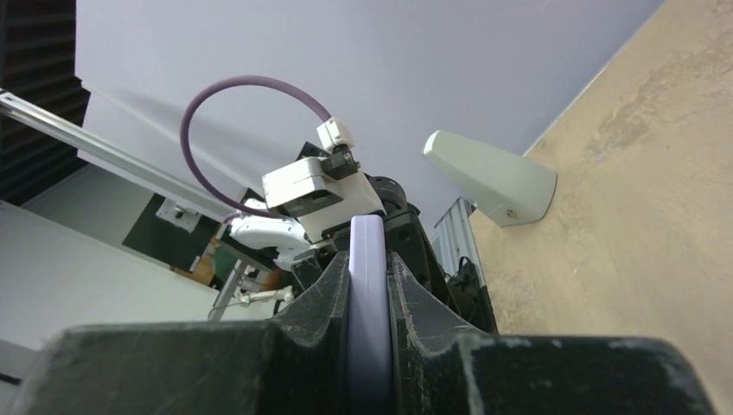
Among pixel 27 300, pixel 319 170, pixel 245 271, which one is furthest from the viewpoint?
pixel 27 300

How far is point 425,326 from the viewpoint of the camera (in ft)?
0.252

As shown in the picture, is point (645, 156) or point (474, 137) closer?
point (645, 156)

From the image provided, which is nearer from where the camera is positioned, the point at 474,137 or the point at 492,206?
the point at 492,206

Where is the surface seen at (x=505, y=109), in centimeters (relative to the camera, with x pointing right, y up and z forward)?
(24.8, 19.5, 70.5)

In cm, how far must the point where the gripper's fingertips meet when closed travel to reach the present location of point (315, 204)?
12.0

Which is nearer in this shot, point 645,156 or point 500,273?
point 645,156

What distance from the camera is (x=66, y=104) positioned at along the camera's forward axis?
2780 mm

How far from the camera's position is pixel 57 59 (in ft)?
8.307

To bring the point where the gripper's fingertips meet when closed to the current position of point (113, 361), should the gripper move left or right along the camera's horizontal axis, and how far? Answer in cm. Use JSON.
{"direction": "left", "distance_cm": 2.1}

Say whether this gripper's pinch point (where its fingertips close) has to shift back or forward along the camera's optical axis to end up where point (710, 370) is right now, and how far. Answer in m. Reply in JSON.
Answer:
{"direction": "forward", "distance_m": 0.153}

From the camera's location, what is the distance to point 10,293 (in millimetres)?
2506

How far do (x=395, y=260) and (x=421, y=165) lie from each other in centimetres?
70.6

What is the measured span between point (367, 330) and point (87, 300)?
11.011ft

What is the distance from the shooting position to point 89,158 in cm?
98.7

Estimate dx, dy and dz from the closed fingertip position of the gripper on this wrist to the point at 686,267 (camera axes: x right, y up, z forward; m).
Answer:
(0.299, -0.026, 0.204)

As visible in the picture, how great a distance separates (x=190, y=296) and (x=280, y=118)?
104.78 inches

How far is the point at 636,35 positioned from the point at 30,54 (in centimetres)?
318.6

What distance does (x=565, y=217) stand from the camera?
1.726 ft

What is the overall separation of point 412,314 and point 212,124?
0.922 meters

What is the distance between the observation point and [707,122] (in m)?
0.401

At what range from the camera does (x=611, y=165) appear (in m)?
0.493

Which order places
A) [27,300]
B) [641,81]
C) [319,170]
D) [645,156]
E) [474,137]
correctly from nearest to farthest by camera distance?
[319,170], [645,156], [641,81], [474,137], [27,300]

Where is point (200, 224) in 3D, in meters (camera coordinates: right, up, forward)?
(-0.574, -0.039, 1.237)

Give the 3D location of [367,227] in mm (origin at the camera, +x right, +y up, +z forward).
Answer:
(-2, -5, 123)

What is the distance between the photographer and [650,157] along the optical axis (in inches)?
17.53

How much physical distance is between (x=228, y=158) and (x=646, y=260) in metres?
0.869
